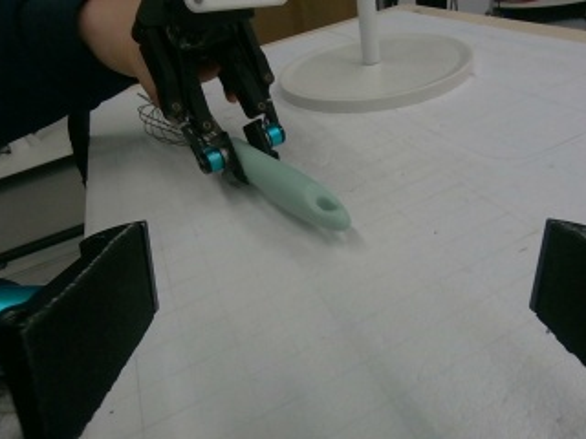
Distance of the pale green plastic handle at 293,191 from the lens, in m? Its depth is about 0.238 m.
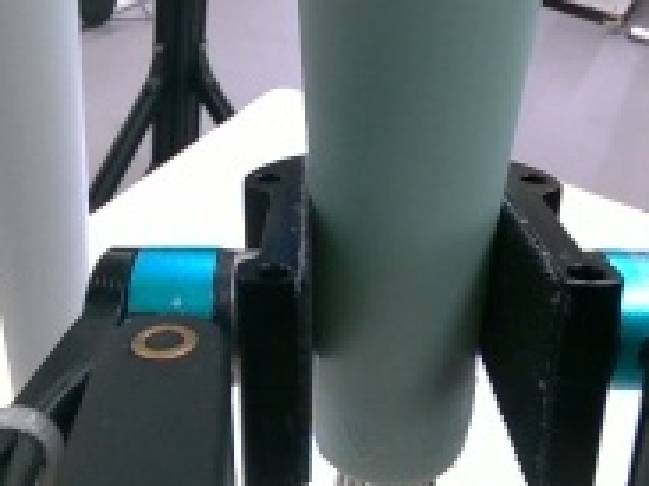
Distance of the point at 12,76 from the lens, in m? Its depth is about 0.124 m.
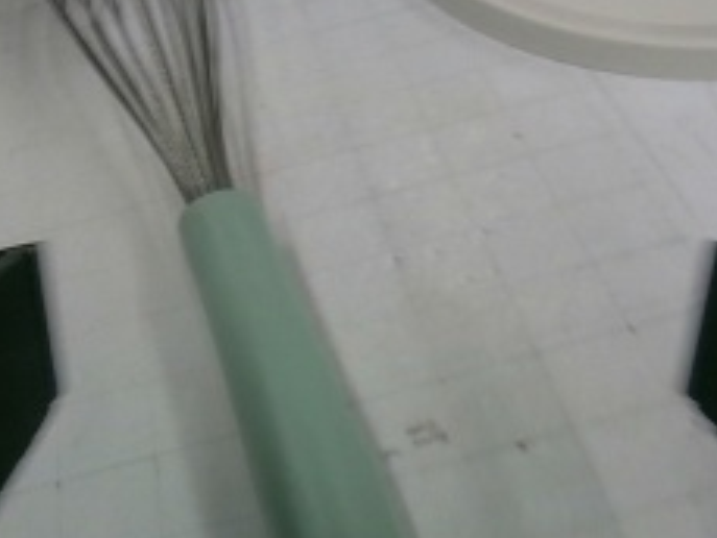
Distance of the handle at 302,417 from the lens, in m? Its depth is about 0.138 m.
